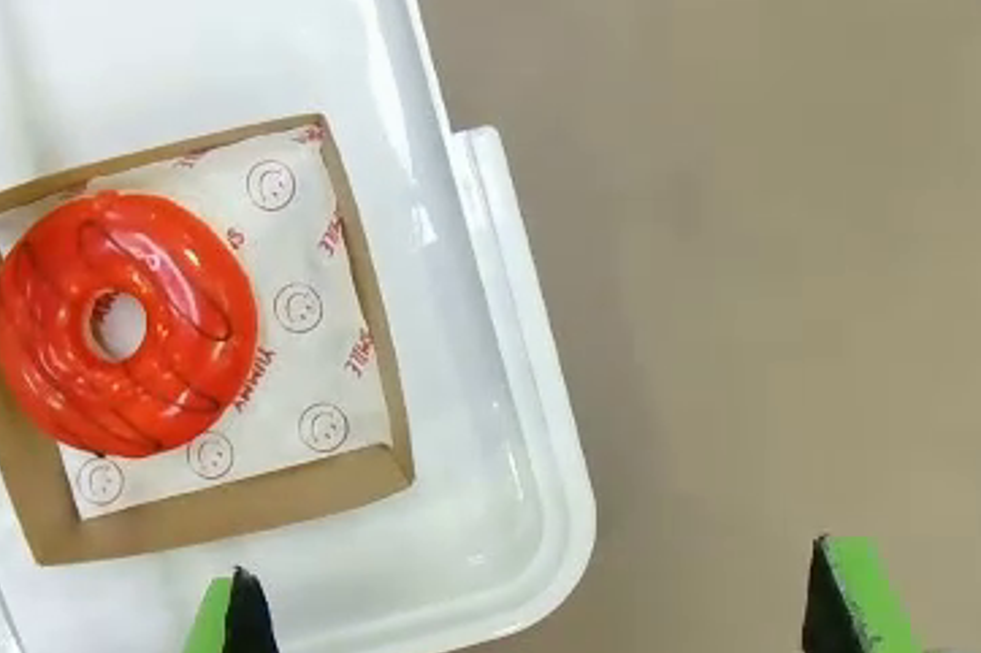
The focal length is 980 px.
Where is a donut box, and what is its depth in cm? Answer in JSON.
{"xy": [66, 532], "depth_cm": 33.7}
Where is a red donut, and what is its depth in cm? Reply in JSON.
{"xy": [104, 247], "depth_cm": 31.0}
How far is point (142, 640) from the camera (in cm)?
35.4
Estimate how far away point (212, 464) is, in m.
0.352
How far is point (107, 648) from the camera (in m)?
0.354
